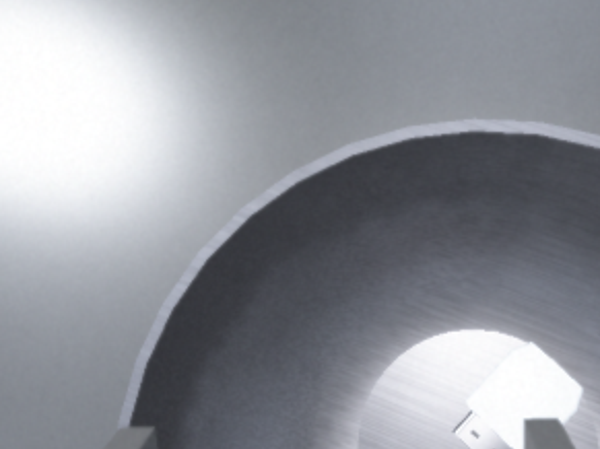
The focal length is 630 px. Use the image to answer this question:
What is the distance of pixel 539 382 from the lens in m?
0.184

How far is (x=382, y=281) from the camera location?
0.199 metres

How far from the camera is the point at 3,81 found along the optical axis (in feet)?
0.845

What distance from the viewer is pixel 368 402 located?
0.670 ft

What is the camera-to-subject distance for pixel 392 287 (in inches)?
7.88

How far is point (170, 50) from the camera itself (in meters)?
0.240

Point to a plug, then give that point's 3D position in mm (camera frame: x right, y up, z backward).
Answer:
(512, 400), at (65, -54, -185)

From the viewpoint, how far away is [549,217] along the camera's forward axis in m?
0.176

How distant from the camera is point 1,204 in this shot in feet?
0.828

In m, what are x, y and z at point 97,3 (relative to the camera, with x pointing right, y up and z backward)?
(-0.073, 0.082, -0.250)
